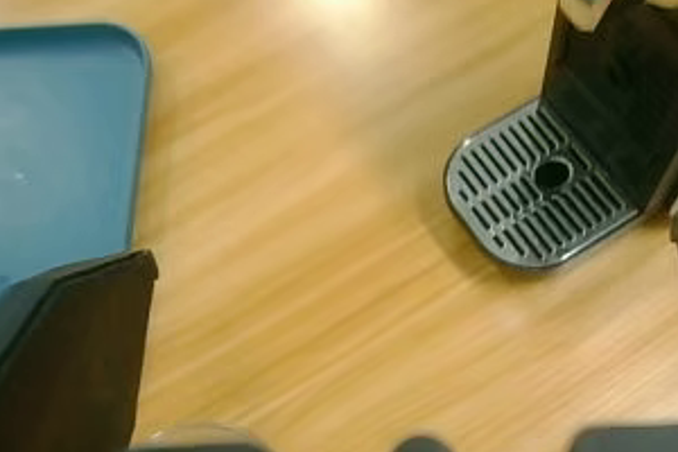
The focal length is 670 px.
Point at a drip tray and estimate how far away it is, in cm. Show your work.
Pixel: (536, 202)
Edge pixels: (477, 132), (580, 252)
Size in the image = sqrt((580 - 477)**2 + (252 - 132)**2) = 158 px
True size ~ 8.3 cm
Distance = focal length * true size / size in the image = 670 * 8.3 / 158 = 35.2 cm
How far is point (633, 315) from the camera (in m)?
0.338
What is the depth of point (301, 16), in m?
0.414
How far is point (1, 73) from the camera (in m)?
0.409
